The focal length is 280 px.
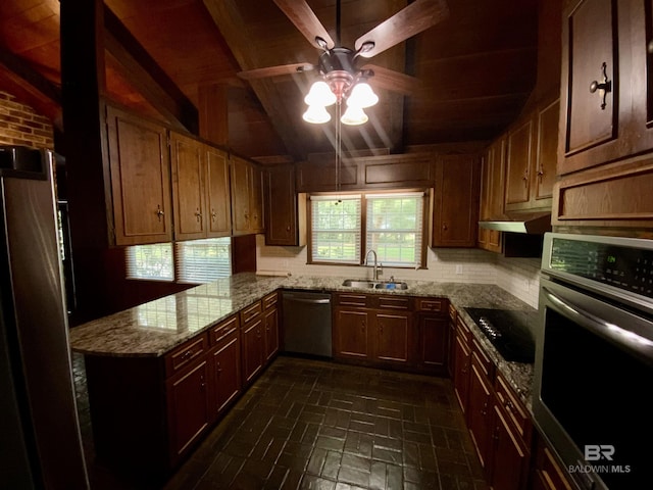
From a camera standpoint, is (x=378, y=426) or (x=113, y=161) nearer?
(x=113, y=161)

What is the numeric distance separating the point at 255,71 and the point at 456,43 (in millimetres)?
1727

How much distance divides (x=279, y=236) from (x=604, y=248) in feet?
11.1

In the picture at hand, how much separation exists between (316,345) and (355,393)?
78 centimetres

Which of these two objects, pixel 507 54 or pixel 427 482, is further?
pixel 507 54

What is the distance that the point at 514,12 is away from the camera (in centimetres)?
207

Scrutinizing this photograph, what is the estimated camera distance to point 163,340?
5.96 feet

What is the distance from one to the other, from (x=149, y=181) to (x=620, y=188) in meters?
2.56

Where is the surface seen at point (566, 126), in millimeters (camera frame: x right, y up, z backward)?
(878, 434, -1011)

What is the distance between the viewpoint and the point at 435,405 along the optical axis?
2578 millimetres

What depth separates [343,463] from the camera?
77.3 inches

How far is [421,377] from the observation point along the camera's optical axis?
3061 mm

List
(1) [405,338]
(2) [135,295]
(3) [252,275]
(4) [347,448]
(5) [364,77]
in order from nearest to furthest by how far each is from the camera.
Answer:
(5) [364,77], (4) [347,448], (1) [405,338], (3) [252,275], (2) [135,295]

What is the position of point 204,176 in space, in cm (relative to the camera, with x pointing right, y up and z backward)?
(-121, 68, -274)

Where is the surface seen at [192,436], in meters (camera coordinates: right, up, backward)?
(-0.97, -1.39, -2.00)

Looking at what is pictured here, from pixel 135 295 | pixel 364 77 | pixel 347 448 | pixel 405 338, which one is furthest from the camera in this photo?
pixel 135 295

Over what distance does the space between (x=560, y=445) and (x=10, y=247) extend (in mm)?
1562

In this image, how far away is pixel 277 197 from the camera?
3752mm

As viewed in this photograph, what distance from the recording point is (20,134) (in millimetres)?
2824

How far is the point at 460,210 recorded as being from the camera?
3145 mm

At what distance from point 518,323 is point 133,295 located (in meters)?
5.48

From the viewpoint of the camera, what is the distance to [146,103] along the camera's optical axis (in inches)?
130

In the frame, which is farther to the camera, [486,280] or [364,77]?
[486,280]
